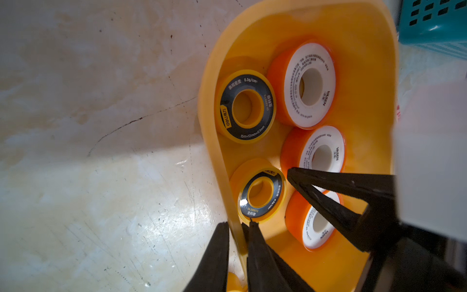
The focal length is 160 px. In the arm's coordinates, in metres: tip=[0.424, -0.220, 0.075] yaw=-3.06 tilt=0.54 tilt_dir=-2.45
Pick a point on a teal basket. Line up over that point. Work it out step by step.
Teal basket: at (427, 29)
Going straight down, the gripper lands at: (235, 233)
Gap right in the image ~ 0.273 m
Gap up in the image ~ 0.158 m
Image right, in the arm's axes = (cos(yaw), sin(yaw)) = (cos(-3.06), sin(-3.06)) = (-0.997, -0.082)
Image up, in the arm's axes = (-sin(yaw), cos(yaw)) = (0.082, -0.997)
Move = gap right * image right + gap up * image up = 0.273 * (-0.997, -0.082) + 0.158 * (0.082, -0.997) = (-0.259, -0.180) m
Target = tip + move = (0.424, -0.220) + (-0.259, -0.180) = (0.165, -0.400) m
Distance to move = sqrt((-0.259)**2 + (-0.180)**2) = 0.315 m
Lined up before moving (within 0.02 m)? 0.315 >= 0.02, so no
